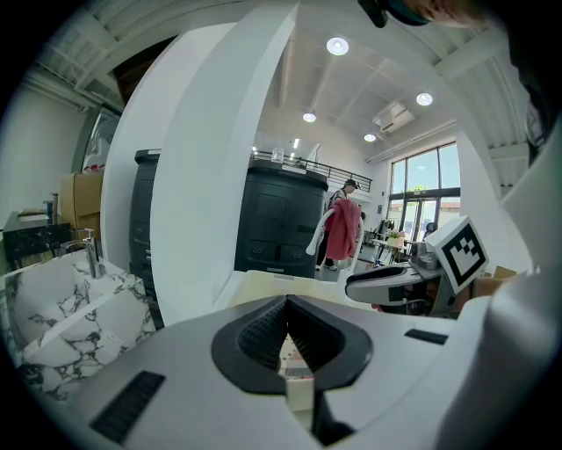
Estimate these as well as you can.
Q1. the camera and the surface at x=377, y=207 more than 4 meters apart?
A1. yes

